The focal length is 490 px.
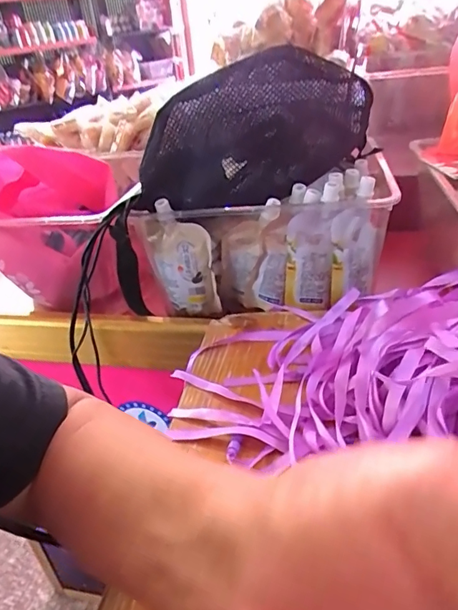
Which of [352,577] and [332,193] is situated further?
[332,193]

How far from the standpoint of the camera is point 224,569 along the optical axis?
0.131 metres

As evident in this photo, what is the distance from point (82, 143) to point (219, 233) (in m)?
0.458

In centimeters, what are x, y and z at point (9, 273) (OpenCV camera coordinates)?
(-27.5, -3.9, 61.0)

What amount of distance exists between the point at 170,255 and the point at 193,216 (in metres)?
0.064

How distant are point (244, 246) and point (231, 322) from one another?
0.316 feet

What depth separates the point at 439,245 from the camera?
695 millimetres

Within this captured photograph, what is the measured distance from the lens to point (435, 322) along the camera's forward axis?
13.63 inches

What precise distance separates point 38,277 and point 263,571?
564 millimetres

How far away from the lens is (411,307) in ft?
1.173

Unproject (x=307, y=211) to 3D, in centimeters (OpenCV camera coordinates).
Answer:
(8.2, -9.7, 50.8)

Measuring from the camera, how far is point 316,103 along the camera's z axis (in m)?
0.522

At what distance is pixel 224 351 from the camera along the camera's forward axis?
46.6 centimetres

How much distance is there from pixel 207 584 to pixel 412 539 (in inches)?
2.66

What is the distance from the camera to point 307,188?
0.525m

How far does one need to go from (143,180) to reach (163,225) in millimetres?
61

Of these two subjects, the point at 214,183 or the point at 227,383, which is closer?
the point at 227,383

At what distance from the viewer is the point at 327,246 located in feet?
1.720

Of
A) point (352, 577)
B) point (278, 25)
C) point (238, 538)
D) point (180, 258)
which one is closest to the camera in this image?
point (352, 577)

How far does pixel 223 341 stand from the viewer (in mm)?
474

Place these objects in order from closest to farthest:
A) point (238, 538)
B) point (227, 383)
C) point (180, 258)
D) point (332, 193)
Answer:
point (238, 538) < point (227, 383) < point (332, 193) < point (180, 258)

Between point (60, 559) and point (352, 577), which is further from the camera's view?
point (60, 559)

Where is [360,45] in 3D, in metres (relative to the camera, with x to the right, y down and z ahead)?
(0.278, -0.545, 1.024)
